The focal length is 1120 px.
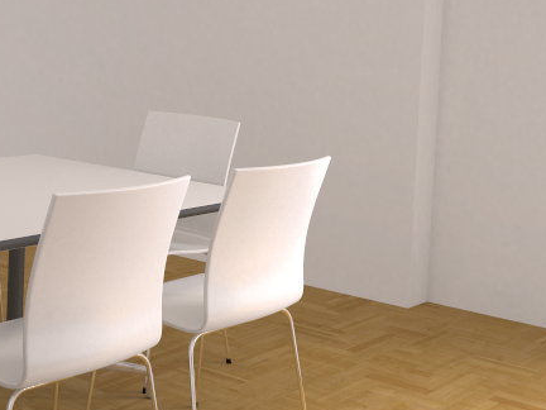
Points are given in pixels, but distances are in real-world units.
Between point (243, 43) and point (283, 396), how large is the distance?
7.43ft

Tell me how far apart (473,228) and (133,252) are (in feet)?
9.22

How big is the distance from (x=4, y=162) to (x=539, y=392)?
86.5 inches

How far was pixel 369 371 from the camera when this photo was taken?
14.5 feet

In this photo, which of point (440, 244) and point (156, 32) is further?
point (156, 32)

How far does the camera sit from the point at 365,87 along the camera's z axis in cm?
536

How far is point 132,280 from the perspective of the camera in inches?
113

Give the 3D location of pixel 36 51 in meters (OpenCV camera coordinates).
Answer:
(-1.44, -0.93, 6.70)

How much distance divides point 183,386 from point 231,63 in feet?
7.18

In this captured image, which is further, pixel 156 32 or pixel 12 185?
pixel 156 32

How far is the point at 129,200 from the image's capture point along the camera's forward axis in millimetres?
2689

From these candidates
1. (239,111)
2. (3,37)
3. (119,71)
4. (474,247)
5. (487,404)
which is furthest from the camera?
(3,37)

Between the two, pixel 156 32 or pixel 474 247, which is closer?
pixel 474 247

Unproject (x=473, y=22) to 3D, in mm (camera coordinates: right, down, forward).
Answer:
(932, -848, 5189)

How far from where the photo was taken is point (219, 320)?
321cm

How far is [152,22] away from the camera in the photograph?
6120 mm

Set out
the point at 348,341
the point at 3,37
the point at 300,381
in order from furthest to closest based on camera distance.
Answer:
the point at 3,37 → the point at 348,341 → the point at 300,381

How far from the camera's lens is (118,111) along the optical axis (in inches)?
250

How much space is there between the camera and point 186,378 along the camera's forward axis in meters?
4.21

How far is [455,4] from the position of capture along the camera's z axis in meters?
5.23

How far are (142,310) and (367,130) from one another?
265 cm

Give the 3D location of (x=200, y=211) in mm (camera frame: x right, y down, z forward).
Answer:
(-235, 21, 3633)

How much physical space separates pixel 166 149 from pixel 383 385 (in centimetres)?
124
